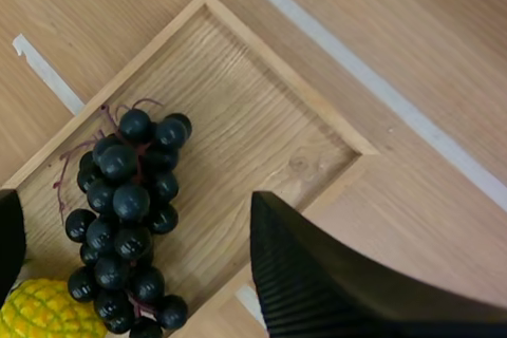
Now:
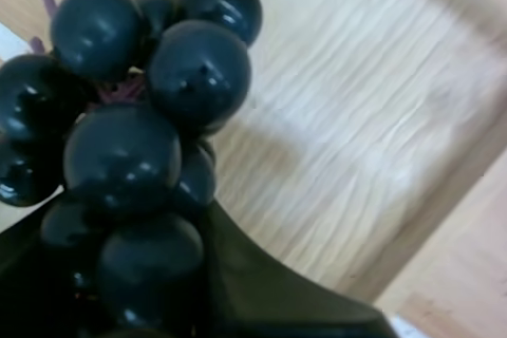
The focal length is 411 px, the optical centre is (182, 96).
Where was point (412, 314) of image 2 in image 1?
hidden
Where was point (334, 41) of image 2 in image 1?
[239, 123]
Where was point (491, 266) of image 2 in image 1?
hidden
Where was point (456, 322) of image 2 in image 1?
hidden
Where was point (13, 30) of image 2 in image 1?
[74, 91]
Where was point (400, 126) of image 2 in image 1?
[271, 177]
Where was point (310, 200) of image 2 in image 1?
[214, 211]
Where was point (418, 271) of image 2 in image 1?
hidden
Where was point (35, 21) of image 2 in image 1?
[86, 88]
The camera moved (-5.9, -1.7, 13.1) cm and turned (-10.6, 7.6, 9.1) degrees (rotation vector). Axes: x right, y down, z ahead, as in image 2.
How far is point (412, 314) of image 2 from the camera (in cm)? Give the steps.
Match in image 1: hidden, so can't triangulate
Estimated depth ≈ 17.3 cm
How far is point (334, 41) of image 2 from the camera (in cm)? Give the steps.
Match in image 1: (239, 123)
Lens distortion: small
With the camera's turn undone = (239, 123) rotated by (10.6, -7.6, -9.1) degrees = (182, 42)
Disparity in x = 182 − 334 = -152 px
Pixels from centre = 182 − 182 = 0 px
Depth = (focal length × move right − pixels from centre × move ahead) ÷ disparity = (411 × (-5.9) − 0 × 13.1) ÷ (-152) = (-2424.9 − 0) ÷ (-152) = -2424.9 ÷ (-152) = 16.0 cm
